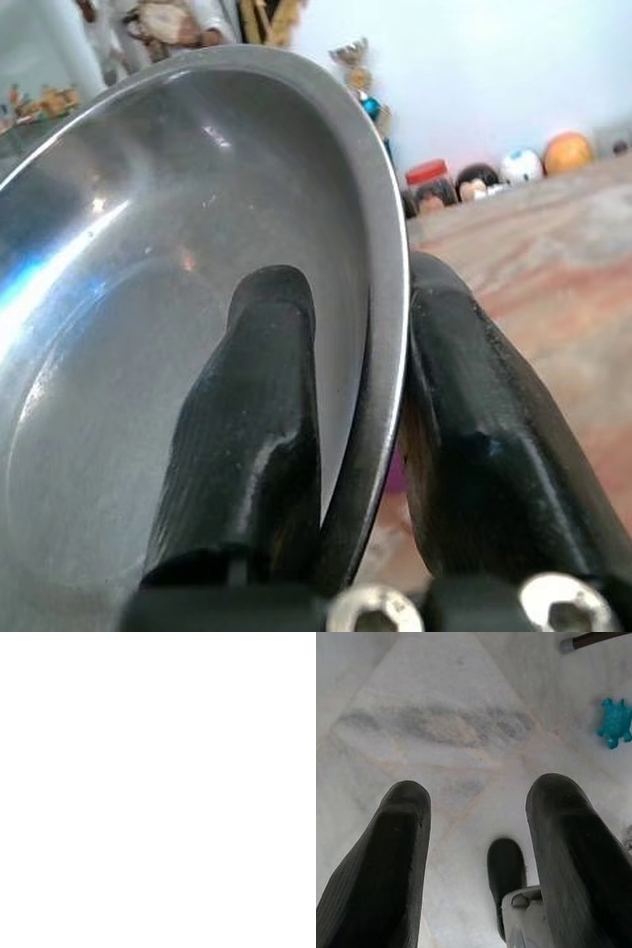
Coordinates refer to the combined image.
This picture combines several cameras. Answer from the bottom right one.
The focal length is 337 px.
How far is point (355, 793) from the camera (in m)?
0.664
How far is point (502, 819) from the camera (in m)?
0.639
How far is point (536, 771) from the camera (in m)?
0.635
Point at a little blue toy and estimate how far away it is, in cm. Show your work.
Position in the image: (617, 721)
Edges: (615, 747), (622, 699)
Span in the image = √((622 − 615)² + (747 − 699)²) = 49 px
True span ≈ 9.0 cm
Distance = focal length × true span ÷ span in the image = 337 × 9.0 ÷ 49 = 61.9 cm
